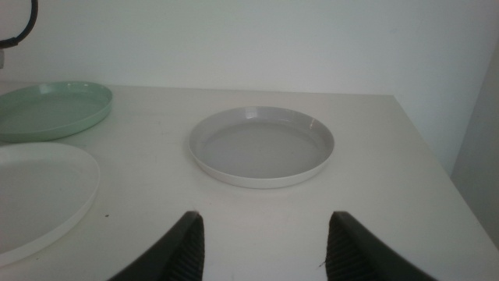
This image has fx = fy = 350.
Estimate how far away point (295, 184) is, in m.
0.396
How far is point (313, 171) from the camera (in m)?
0.393
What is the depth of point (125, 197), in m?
0.377
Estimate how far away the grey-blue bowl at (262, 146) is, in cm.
43.7
